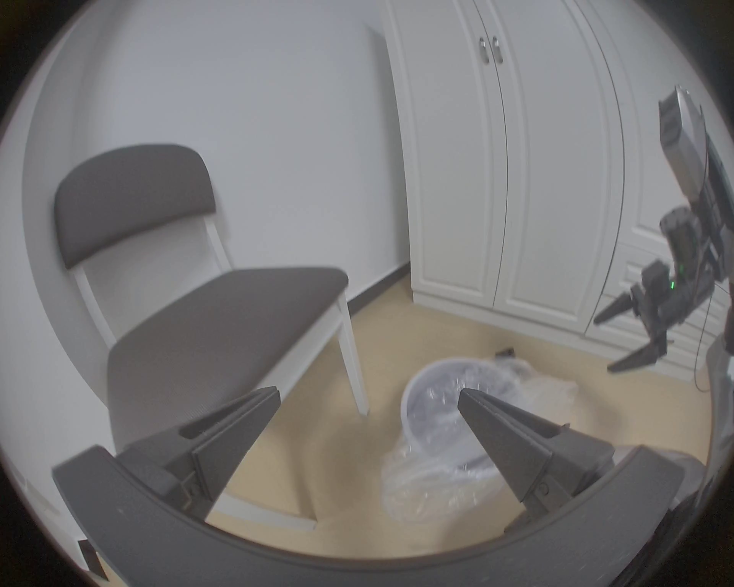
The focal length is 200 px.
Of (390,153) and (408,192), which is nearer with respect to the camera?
(408,192)

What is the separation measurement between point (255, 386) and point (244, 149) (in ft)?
2.134

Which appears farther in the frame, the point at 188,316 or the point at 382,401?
the point at 382,401

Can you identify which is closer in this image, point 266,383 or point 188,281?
point 266,383

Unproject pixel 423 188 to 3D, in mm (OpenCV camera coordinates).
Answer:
(226, -422, 723)

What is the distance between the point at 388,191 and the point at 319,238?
0.522m

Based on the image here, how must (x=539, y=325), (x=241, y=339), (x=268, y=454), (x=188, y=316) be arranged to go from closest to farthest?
(x=241, y=339) < (x=188, y=316) < (x=268, y=454) < (x=539, y=325)

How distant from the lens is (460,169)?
0.596 m

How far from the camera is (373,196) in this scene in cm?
93.1

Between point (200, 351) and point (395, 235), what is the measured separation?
3.683ft

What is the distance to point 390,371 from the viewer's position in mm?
666

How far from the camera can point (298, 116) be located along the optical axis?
1.758 ft

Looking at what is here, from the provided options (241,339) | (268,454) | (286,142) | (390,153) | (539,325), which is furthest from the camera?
(390,153)

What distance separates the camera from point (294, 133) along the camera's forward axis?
55.1 cm

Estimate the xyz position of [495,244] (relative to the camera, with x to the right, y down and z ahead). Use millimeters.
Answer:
(472, -182, 638)

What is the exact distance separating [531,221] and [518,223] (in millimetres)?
48

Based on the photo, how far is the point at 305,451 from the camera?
432mm

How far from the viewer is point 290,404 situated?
1.896 ft

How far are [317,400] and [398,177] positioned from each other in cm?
118.1

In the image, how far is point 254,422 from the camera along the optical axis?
6.9 cm

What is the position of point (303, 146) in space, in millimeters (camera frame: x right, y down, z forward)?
(-226, -533, 593)

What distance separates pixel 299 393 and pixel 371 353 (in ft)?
1.013

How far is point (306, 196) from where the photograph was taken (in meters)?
0.663
